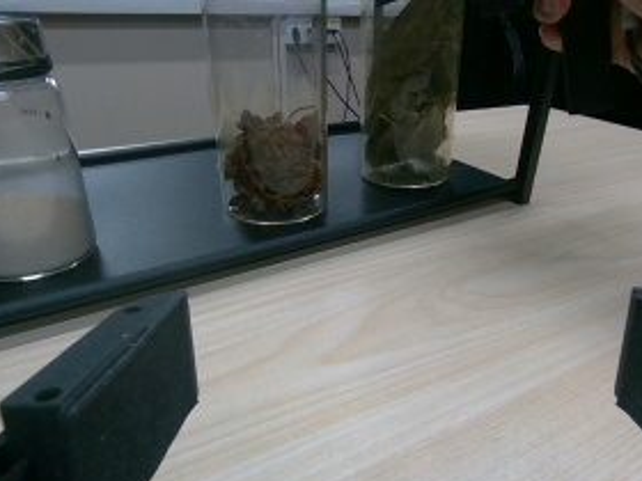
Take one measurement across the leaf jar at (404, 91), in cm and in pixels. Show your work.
Physical span ≈ 5.7 cm
Opposite edges: (368, 88), (454, 96)
Apparent span = sqrt((454 - 368)^2 + (96 - 88)^2) = 86 px
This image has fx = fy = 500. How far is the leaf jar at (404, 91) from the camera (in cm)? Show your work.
Distance from the camera = focal length * physical span / apparent span = 500 * 5.7 / 86 = 33.1 cm
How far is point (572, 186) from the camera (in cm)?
39.6
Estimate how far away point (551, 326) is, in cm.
22.8
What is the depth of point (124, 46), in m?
1.363
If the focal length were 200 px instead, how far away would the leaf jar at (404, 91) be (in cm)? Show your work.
Distance from the camera = focal length * physical span / apparent span = 200 * 5.7 / 86 = 13.3 cm
